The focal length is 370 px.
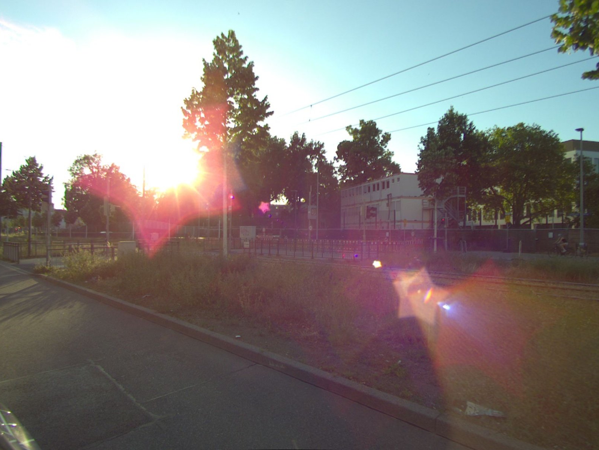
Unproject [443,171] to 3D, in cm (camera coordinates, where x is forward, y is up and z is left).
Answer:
(1769, 244, -679)

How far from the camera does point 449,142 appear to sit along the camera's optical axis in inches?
2029

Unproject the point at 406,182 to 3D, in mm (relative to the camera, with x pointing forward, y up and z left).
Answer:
(44588, 4894, -12701)

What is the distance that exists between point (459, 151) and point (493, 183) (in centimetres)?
1217

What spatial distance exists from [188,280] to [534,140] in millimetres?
61895

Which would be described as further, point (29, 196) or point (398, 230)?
point (398, 230)

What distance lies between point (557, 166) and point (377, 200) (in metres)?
28.9

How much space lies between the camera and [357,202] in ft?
181

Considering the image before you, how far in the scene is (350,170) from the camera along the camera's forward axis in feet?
220

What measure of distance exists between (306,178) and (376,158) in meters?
20.5

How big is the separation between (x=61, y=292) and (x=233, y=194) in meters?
65.4

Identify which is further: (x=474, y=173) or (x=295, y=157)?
(x=295, y=157)

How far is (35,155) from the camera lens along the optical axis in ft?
77.6

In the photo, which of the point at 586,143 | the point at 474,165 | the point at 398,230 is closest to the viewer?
the point at 398,230

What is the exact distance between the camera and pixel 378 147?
229 ft

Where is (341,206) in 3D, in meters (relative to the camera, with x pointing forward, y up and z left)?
(60.36, 2.91, -6.85)

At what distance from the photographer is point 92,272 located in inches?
422

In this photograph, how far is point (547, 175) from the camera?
54.2 meters

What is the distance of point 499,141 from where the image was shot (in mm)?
57923

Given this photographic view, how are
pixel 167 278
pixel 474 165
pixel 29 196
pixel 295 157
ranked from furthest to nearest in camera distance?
pixel 295 157
pixel 474 165
pixel 29 196
pixel 167 278

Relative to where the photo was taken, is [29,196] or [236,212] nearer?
[29,196]

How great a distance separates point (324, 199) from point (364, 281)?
4599 cm

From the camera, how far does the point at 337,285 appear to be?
8910mm
